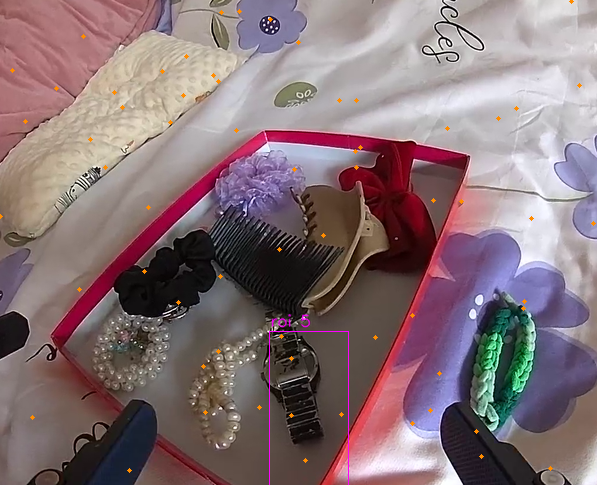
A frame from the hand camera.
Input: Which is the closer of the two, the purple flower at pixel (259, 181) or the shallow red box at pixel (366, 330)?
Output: The shallow red box
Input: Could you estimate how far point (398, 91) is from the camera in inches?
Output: Roughly 15.0in
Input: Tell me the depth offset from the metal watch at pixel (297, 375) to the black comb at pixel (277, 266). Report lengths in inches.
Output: Roughly 2.0in
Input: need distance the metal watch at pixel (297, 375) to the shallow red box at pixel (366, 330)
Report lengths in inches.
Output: Roughly 2.0in
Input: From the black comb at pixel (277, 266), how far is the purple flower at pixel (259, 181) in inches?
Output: Roughly 3.7in
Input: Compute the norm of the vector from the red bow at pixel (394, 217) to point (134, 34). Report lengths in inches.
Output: Roughly 26.2in
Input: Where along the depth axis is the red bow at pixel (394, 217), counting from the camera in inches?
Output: Roughly 9.5in
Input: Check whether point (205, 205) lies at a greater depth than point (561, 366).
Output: Yes
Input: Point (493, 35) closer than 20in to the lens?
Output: Yes
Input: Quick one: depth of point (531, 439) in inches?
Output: Roughly 5.4in
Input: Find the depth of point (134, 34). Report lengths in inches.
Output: Roughly 23.1in
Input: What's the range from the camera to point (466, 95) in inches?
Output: Roughly 13.5in
